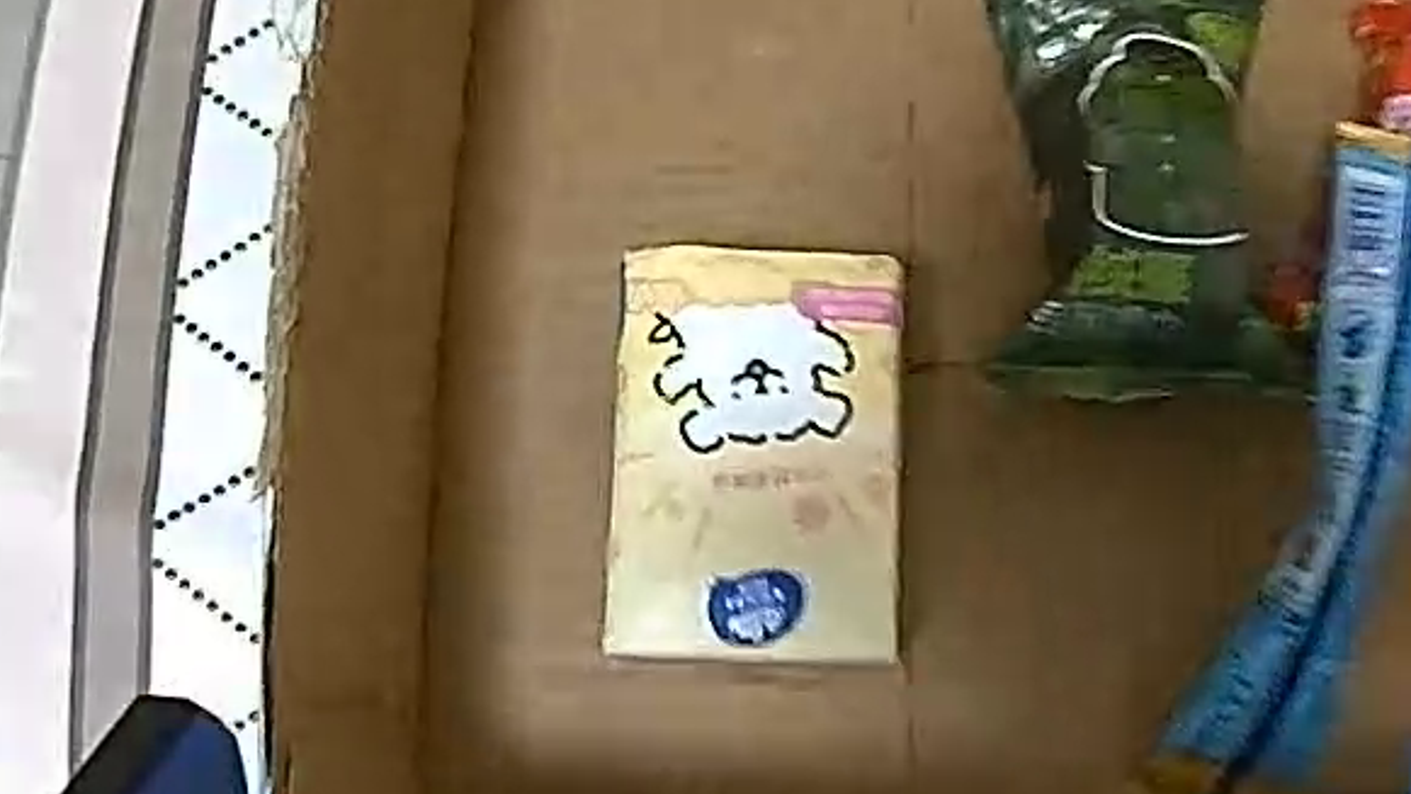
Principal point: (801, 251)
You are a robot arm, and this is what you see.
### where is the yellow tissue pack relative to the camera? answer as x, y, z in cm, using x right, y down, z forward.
(-1.4, 3.8, 32.2)

